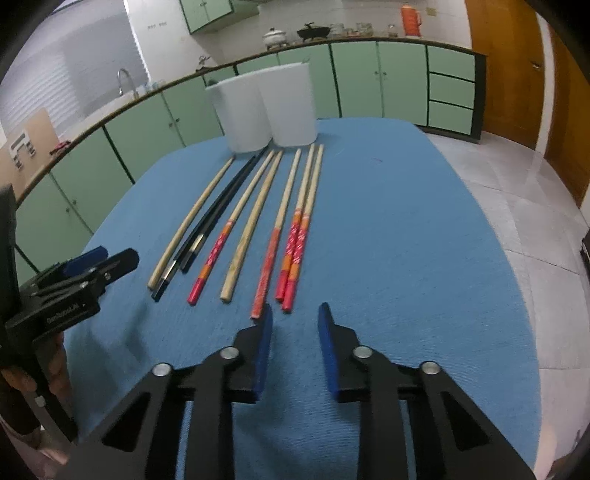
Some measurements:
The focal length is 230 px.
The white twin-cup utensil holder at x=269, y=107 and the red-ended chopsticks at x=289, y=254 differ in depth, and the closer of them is the red-ended chopsticks.
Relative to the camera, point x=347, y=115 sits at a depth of 160 centimetres.
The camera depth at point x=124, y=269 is 14 centimetres.
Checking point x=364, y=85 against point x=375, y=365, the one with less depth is point x=375, y=365.
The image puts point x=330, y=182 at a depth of 22 centimetres.
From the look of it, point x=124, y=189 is 110 centimetres from the camera.
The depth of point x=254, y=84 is 23 centimetres.
